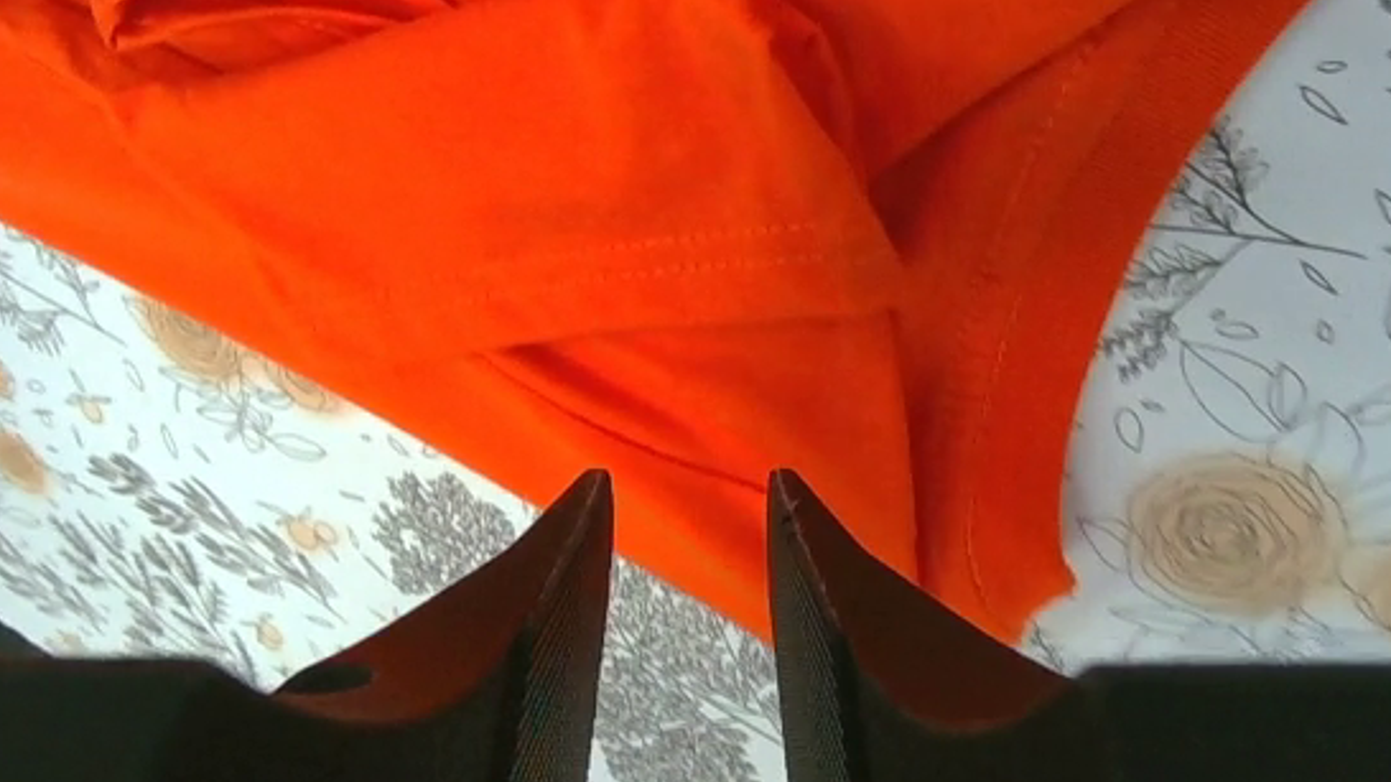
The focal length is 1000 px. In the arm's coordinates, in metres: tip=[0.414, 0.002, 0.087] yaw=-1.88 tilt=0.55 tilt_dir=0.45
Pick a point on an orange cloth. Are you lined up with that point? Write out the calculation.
Orange cloth: at (691, 115)
Spot straight below the gripper: (809, 328)
Offset right in the image ≈ -0.023 m
Offset up in the image ≈ 0.042 m
Image right, in the arm's axes = (cos(yaw), sin(yaw)) = (cos(-1.88), sin(-1.88)) = (-0.304, -0.953)
Image up, in the arm's axes = (-sin(yaw), cos(yaw)) = (0.953, -0.304)
Move = offset right × image right + offset up × image up = -0.023 × (-0.304, -0.953) + 0.042 × (0.953, -0.304) = (0.047, 0.009) m
New position = tip + move = (0.414, 0.002) + (0.047, 0.009) = (0.461, 0.011) m
Length of the move = √(0.047² + 0.009²) = 0.048 m
Lined up (within 0.02 m)? 0.048 ≥ 0.02, so no
